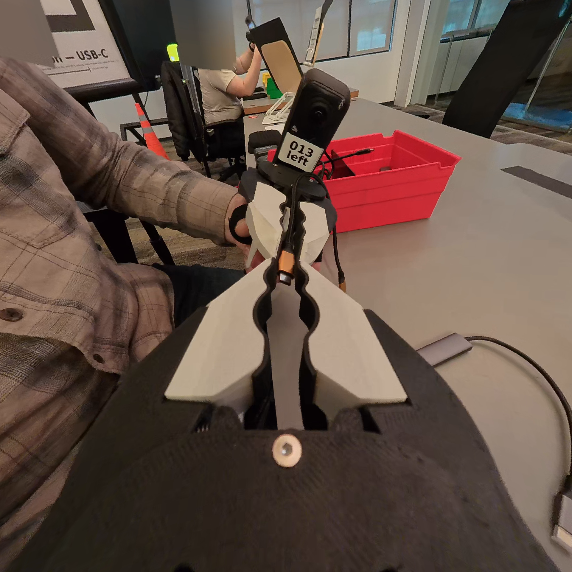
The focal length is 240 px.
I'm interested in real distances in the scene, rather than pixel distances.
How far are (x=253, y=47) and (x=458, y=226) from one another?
1798 millimetres

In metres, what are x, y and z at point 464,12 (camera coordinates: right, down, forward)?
(2.721, -4.183, 3.669)

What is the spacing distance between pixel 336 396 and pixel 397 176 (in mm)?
391

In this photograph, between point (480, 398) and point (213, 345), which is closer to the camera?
point (213, 345)

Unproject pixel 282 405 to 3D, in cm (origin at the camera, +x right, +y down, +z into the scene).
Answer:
(-0.3, 11.6, 23.2)

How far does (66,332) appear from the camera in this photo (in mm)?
191

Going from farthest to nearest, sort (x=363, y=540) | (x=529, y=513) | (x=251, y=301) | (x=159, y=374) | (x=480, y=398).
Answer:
(x=480, y=398), (x=529, y=513), (x=251, y=301), (x=159, y=374), (x=363, y=540)

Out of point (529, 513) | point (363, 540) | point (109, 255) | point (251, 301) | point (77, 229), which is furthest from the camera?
point (109, 255)

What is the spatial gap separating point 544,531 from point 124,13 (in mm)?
4105

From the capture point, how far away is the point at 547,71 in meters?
3.505

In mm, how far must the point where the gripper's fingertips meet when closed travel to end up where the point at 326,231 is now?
58

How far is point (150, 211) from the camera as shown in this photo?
357 mm

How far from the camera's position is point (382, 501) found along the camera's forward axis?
43 mm

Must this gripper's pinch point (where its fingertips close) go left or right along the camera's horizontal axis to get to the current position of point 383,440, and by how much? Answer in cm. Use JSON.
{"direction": "right", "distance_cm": 2.1}

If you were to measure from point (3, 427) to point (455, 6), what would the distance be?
6.169 m

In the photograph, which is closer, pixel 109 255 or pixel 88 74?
pixel 88 74

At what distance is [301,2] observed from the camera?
3.530 m

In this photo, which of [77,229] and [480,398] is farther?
[77,229]

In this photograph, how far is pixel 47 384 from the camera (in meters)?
0.184

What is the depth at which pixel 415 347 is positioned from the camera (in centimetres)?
26.1

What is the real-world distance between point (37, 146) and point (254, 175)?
22.0 cm

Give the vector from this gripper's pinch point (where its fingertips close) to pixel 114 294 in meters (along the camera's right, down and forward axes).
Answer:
(-0.203, 0.025, 0.132)

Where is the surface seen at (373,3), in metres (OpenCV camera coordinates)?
(1.342, -4.349, 3.697)

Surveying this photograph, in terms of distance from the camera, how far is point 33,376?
17.6cm

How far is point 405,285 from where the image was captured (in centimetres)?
32.8

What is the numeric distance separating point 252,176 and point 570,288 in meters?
0.401

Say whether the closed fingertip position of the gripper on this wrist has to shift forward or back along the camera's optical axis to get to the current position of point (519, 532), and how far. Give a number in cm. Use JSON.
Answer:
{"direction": "back", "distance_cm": 11.0}
